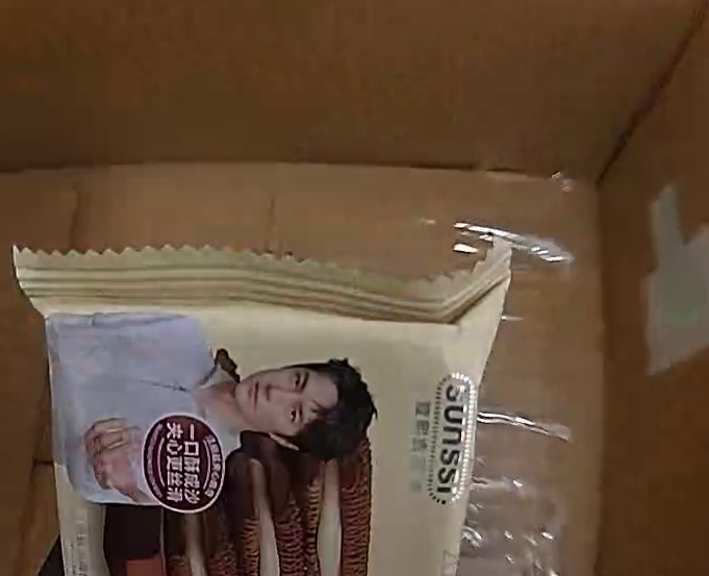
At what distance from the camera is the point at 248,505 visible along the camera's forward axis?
0.082m

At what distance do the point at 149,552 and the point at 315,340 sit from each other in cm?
3.9

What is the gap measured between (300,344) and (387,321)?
0.012m

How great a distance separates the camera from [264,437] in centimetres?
8.3

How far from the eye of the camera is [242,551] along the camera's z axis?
0.270 feet

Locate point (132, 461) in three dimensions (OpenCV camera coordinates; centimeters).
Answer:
(-3.0, 2.4, 8.2)

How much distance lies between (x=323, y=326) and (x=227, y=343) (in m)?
0.013

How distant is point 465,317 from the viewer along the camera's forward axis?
3.28 inches

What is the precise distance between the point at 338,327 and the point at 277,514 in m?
0.027

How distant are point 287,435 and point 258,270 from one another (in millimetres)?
22

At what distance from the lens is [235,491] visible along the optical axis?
0.270 feet

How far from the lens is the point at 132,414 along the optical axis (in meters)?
0.082

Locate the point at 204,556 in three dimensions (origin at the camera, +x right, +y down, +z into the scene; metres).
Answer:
(-0.020, 0.038, 0.082)

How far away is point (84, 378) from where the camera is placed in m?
0.082

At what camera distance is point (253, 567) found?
0.270 ft

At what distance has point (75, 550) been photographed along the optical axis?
0.271 ft

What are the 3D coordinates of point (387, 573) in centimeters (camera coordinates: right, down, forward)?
(0.6, 3.9, 8.3)
